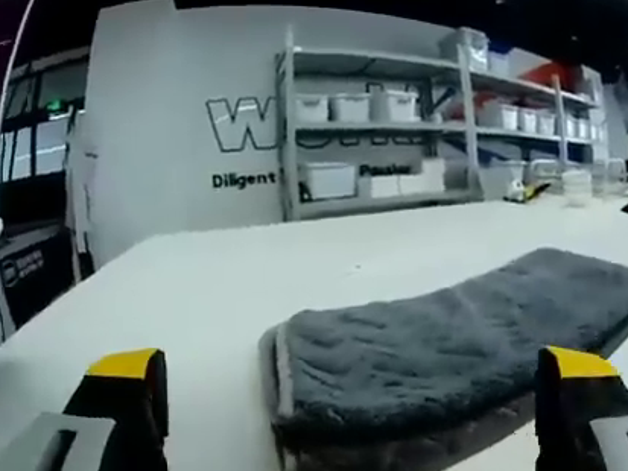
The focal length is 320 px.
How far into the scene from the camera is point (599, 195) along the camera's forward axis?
930 millimetres

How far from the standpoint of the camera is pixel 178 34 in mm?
2213

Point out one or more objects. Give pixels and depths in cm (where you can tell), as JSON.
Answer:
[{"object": "white table", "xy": [207, 290], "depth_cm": 43.0}, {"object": "folded grey towel", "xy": [458, 351]}]

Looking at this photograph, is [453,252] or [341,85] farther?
[341,85]

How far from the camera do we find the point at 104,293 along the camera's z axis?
1.373ft

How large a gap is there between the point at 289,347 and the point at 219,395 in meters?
0.064

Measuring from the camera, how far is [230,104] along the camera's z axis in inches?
97.74

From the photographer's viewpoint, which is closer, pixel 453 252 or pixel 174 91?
pixel 453 252

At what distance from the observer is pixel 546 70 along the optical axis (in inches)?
133.04

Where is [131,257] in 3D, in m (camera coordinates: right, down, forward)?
(-0.427, 0.057, 0.666)

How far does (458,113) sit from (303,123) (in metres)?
1.851

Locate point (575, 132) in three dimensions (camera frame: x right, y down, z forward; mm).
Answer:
(3213, -1234, 2869)

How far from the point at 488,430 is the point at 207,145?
2681mm

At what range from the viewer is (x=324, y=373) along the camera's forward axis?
0.579ft

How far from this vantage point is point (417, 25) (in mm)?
2821

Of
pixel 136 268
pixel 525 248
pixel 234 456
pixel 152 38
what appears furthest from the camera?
pixel 152 38

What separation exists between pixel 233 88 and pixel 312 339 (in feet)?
8.798

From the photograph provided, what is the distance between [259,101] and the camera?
2.542 metres
